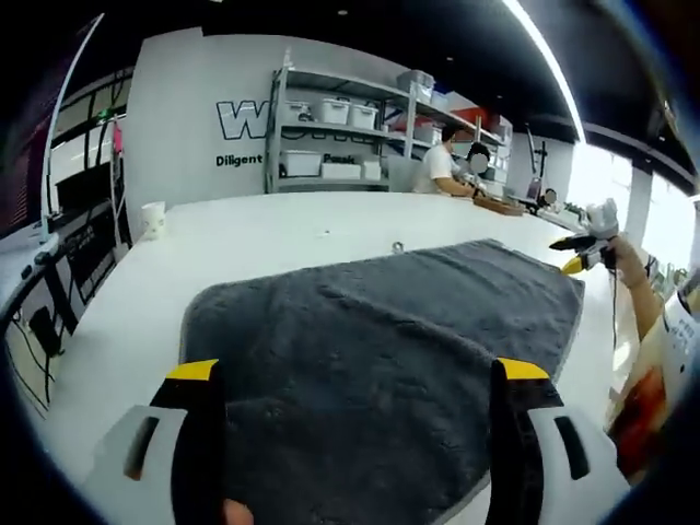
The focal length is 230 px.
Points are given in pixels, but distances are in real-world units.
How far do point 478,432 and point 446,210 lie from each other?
0.948 m

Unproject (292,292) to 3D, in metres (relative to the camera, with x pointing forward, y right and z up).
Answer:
(0.274, -0.076, -0.037)

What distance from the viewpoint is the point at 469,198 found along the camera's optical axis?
1507mm

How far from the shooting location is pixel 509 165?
4013 millimetres

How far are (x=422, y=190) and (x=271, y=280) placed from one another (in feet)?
5.038

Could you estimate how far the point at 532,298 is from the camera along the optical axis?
0.298 meters

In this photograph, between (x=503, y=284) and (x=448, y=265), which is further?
(x=448, y=265)

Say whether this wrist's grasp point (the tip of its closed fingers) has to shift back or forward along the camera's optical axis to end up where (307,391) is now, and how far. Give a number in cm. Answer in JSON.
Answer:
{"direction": "forward", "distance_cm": 2.8}

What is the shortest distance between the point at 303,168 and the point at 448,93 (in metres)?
3.352

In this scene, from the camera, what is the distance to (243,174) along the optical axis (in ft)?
7.365

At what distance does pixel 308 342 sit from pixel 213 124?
268.0 centimetres

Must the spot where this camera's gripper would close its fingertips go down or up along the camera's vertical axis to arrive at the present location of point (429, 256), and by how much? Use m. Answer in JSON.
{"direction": "up", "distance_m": 0.062}

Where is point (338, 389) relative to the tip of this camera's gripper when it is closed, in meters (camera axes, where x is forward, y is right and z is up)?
(0.033, -0.010, -0.046)

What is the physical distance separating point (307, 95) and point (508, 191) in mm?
3712

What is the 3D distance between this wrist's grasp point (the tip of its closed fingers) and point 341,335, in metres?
0.093

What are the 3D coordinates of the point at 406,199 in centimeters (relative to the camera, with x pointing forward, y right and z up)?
(109.0, 25.1, 30.8)

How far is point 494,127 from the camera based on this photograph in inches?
148.38

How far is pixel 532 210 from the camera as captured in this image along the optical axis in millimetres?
1729

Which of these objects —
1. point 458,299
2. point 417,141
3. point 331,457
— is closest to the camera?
point 331,457

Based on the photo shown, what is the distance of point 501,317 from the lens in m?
0.253

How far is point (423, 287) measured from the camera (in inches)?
12.39

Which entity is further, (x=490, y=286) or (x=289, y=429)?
(x=490, y=286)

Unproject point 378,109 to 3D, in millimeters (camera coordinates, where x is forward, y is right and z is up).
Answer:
(2716, 333, 2119)

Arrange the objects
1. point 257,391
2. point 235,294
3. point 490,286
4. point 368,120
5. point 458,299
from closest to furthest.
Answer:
1. point 257,391
2. point 235,294
3. point 458,299
4. point 490,286
5. point 368,120

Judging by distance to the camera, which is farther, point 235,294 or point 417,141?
point 417,141

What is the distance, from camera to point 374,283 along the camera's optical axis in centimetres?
31.3

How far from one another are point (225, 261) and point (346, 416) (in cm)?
31.1
